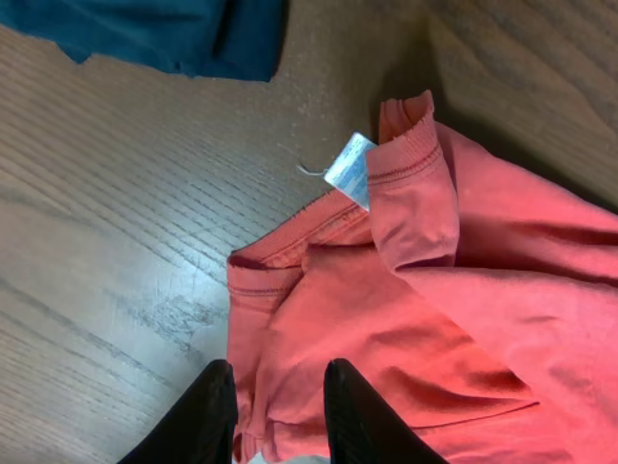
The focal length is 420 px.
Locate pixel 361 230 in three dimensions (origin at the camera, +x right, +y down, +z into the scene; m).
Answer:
(0.029, -0.001, 0.243)

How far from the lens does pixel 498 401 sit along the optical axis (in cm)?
26.1

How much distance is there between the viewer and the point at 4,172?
0.773ft

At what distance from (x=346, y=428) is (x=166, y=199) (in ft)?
0.660

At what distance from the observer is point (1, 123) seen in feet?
0.752

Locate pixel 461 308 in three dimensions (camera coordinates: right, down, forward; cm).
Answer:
(8.2, 4.1, 23.2)

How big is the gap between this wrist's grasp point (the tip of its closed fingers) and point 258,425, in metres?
0.185

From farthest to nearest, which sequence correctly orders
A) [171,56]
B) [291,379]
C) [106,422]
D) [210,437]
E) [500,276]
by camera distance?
1. [106,422]
2. [291,379]
3. [500,276]
4. [171,56]
5. [210,437]

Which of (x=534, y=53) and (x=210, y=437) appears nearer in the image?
(x=210, y=437)

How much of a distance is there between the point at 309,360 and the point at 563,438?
168 millimetres

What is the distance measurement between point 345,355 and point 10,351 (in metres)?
0.220

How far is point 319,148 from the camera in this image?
0.782 ft

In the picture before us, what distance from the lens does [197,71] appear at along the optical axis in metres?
0.182

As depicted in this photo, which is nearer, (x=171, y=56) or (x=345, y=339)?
(x=171, y=56)

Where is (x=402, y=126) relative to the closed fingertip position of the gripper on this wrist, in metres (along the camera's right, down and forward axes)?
(0.053, -0.086, 0.115)

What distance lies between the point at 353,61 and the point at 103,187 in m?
0.160

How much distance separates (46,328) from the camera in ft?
0.849

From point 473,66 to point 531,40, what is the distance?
3.2 centimetres

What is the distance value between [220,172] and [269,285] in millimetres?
73

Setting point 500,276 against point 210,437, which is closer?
point 210,437

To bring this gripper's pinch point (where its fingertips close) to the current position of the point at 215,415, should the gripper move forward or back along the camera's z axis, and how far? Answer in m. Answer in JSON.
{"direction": "back", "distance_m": 0.023}

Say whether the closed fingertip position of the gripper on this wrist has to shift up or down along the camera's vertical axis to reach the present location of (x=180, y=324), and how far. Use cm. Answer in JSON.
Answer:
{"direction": "down", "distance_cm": 2.5}

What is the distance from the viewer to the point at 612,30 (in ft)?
0.753

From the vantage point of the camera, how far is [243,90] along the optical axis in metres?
0.230

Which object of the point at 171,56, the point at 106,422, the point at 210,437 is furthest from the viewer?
the point at 106,422

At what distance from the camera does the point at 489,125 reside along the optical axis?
239mm

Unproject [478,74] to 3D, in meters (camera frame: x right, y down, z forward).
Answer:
(0.091, -0.086, 0.232)
